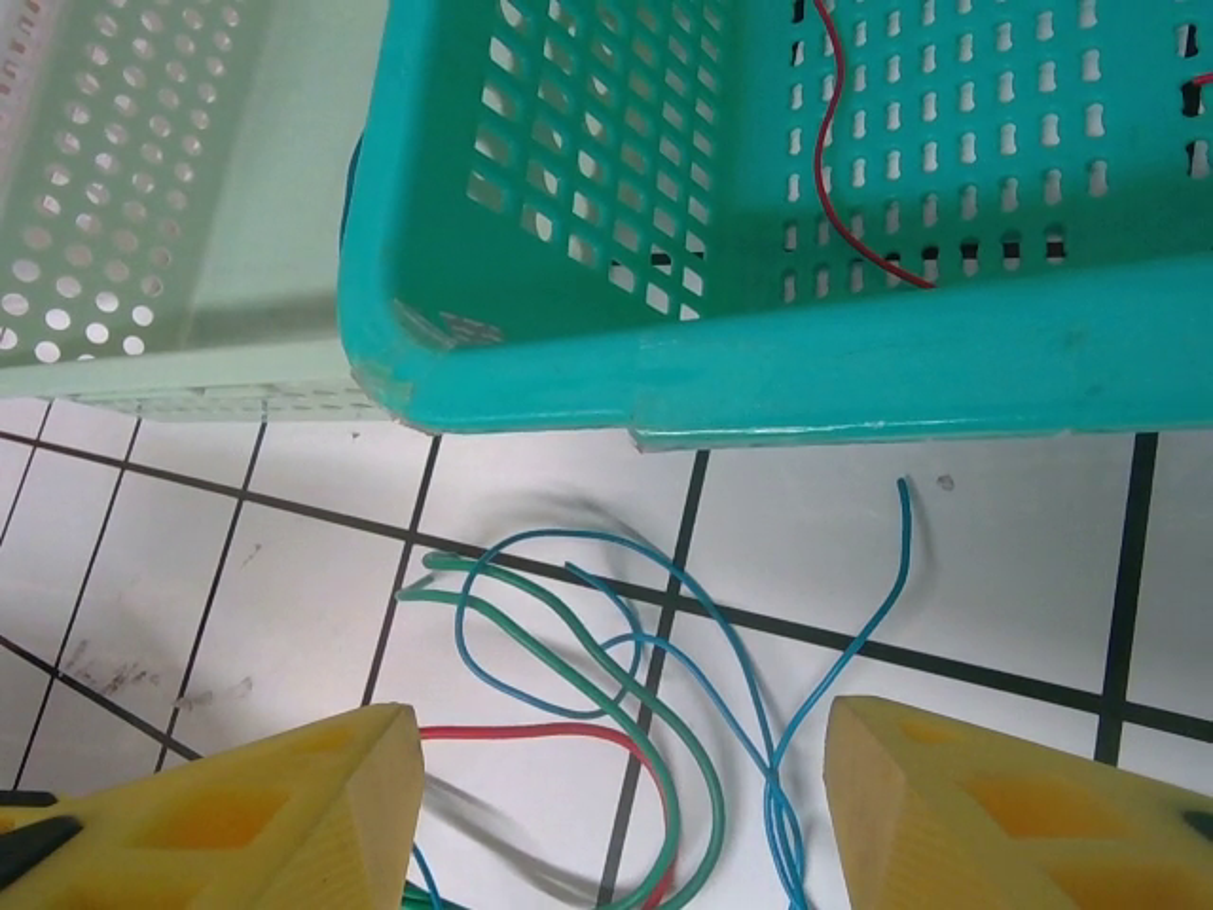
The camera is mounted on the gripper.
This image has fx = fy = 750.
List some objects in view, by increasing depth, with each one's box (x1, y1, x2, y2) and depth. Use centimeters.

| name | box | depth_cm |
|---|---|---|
| teal plastic basket | [339, 0, 1213, 446] | 16.3 |
| blue wire | [455, 478, 912, 910] | 17.1 |
| pale green plastic basket | [0, 0, 387, 421] | 35.0 |

